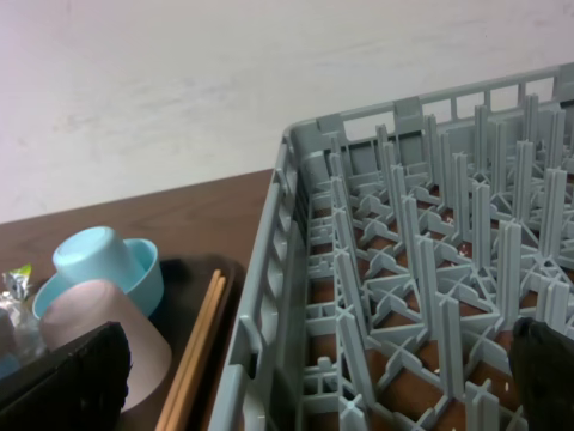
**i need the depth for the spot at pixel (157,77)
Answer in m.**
Roughly 0.573 metres.

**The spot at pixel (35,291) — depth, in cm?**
Roughly 48.2 centimetres.

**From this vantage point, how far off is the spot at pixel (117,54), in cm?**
Roughly 56.3 centimetres.

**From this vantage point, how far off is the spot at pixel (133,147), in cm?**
Roughly 63.4 centimetres.

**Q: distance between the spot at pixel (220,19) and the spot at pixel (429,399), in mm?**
Roughly 507 millimetres.

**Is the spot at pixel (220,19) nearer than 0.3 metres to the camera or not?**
No.

